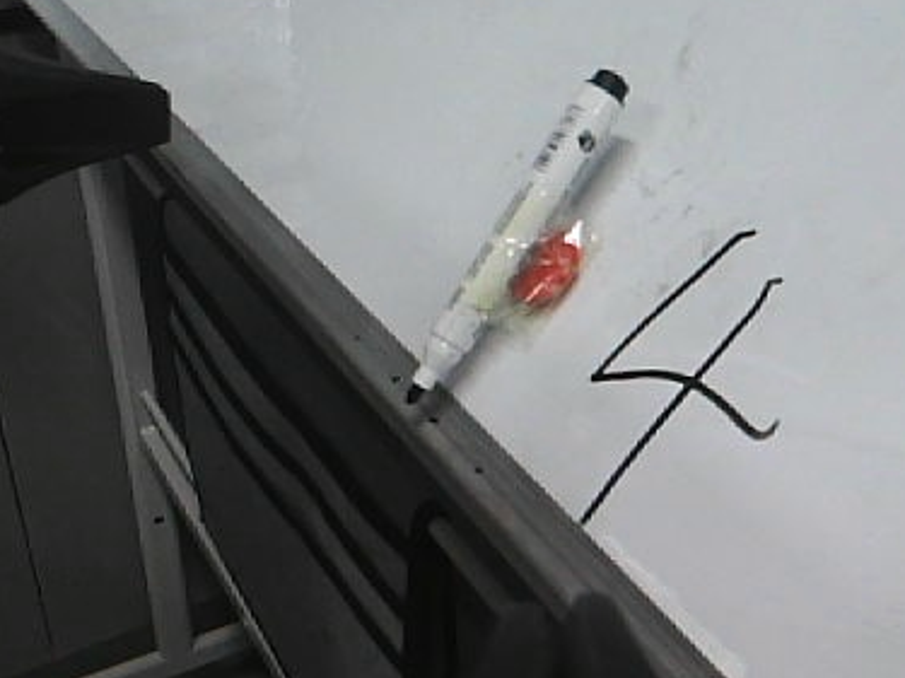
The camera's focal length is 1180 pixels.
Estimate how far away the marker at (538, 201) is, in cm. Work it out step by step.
True size ≈ 13.1 cm
Endpoints: (414, 402), (617, 76)
Size in the image = √((617 - 414)² + (402 - 76)²) = 384 px
Distance from the camera = focal length × true size / size in the image = 1180 × 13.1 / 384 = 40.3 cm
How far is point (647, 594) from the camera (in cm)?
32.8
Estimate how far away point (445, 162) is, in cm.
47.0
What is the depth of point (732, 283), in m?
0.360
